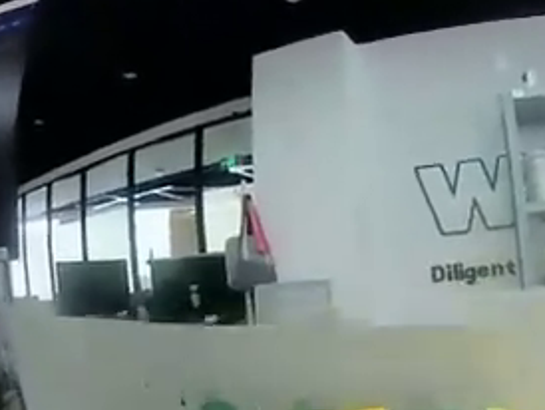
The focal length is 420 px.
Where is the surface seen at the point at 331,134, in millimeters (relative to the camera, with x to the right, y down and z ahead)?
(370, -455, 2687)

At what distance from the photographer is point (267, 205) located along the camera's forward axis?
9.436 ft

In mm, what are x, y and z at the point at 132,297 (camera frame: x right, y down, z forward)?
(-1032, 615, 2831)

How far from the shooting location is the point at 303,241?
107.07 inches

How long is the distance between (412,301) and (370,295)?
0.914ft

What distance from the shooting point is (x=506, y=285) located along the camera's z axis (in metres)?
2.23

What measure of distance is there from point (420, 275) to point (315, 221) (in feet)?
2.48

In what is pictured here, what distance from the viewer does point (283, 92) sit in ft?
9.54

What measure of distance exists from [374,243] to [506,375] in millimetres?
2580

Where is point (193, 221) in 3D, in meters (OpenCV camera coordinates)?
(-0.796, 0.160, 4.167)

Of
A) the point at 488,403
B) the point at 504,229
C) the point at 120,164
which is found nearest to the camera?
the point at 488,403

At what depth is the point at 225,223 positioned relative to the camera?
3940 millimetres

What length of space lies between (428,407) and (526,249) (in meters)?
1.96

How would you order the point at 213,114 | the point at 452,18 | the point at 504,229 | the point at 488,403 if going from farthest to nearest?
1. the point at 213,114
2. the point at 452,18
3. the point at 504,229
4. the point at 488,403

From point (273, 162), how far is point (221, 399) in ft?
8.97

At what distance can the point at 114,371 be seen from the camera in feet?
0.73

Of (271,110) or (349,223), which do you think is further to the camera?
(271,110)

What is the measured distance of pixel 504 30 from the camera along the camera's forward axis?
2338mm

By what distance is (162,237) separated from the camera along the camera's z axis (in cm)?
439.2

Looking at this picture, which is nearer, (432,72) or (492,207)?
(492,207)

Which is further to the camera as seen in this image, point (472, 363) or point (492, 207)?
point (492, 207)

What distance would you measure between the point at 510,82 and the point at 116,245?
443.5 cm

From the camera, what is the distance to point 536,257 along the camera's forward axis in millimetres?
2070
